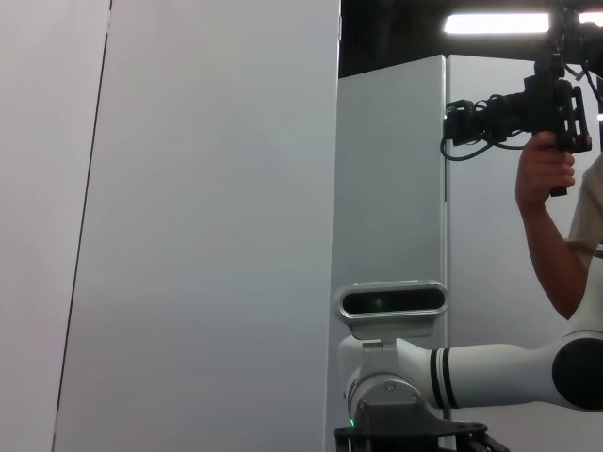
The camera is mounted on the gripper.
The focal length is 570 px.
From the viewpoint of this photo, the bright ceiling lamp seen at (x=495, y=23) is 340 cm away.
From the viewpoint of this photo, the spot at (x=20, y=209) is 70 cm away.
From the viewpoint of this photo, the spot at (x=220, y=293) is 83 cm away.
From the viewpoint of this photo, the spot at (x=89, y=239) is 84 cm away.
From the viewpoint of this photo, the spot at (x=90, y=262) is 83 cm away.
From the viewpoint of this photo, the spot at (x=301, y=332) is 83 cm away.
